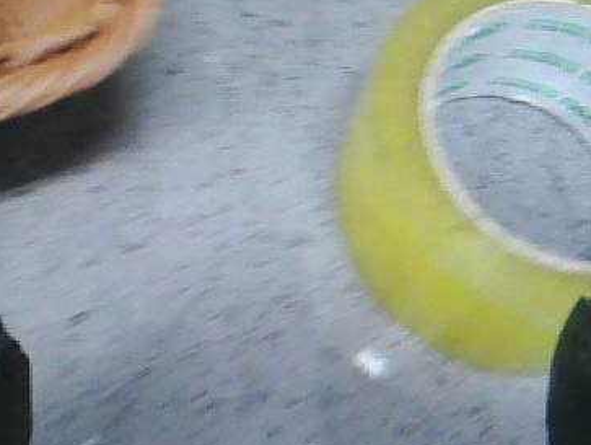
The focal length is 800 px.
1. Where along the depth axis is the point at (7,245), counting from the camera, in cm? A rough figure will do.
22 centimetres
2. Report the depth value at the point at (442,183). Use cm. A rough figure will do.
20 centimetres
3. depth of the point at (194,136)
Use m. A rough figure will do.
0.25 metres
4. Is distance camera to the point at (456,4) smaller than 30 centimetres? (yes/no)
Yes
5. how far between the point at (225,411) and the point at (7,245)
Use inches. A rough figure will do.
3 inches
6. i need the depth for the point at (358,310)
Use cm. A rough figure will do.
23 centimetres
